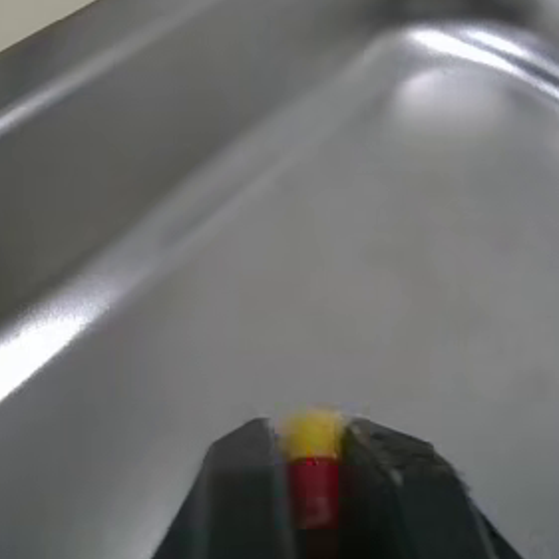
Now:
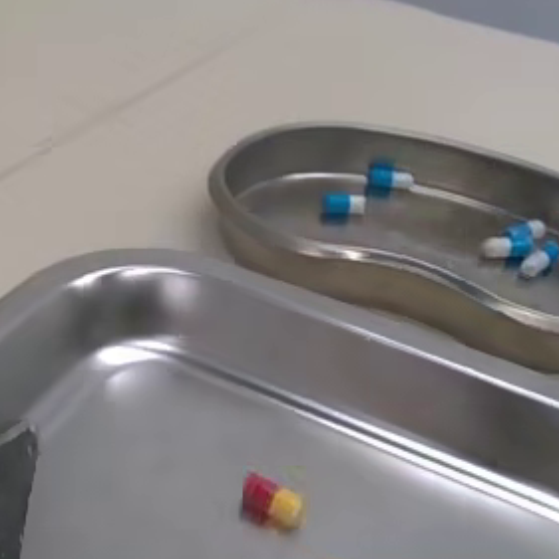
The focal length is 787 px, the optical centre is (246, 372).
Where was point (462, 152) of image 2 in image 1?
out of view
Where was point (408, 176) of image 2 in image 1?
out of view
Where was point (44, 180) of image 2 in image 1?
out of view
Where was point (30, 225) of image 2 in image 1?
out of view
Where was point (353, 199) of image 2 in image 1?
out of view
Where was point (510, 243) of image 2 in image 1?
out of view
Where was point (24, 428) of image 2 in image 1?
on the gripper
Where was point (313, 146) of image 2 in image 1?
out of view
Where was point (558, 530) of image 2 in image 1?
out of view
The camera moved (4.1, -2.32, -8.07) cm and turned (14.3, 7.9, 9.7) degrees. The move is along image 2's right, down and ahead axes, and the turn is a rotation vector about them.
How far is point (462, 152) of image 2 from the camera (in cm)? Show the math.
Match in image 1: out of view, so can't triangulate
Depth by eye ≈ 34.3 cm
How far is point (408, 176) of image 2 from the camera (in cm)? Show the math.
Match in image 1: out of view, so can't triangulate
Depth by eye ≈ 34.9 cm
